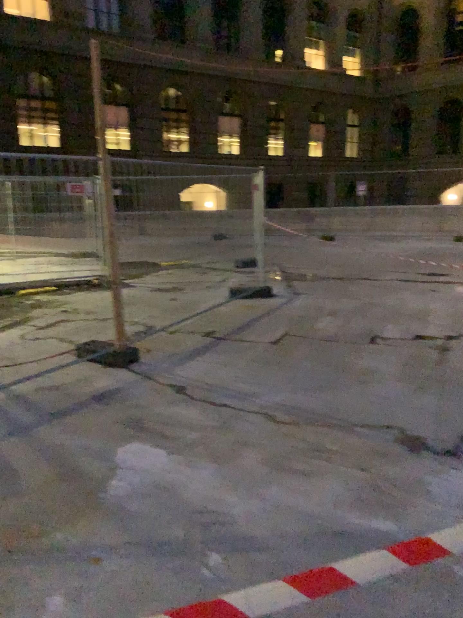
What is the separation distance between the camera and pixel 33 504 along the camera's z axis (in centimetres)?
275

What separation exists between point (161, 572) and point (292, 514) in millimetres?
723

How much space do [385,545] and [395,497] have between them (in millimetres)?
407

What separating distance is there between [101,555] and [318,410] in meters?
1.99

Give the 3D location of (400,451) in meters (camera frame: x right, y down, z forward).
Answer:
(1.05, 0.93, 3.18)

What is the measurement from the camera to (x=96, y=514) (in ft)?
8.68

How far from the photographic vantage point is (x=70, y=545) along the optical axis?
2.41 meters

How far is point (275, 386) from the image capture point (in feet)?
14.2

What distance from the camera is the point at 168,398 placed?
413 centimetres

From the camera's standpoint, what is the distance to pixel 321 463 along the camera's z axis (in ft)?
10.1

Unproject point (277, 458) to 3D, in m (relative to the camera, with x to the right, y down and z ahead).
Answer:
(0.29, 0.96, 3.16)

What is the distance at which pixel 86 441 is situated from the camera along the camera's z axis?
344 cm

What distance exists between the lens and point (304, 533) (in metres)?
2.44

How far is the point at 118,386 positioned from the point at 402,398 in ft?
7.64

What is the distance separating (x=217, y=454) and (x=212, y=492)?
0.44 meters

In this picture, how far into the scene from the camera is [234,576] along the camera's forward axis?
86.0 inches

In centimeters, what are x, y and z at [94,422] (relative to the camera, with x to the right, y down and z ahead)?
(-99, 87, 372)
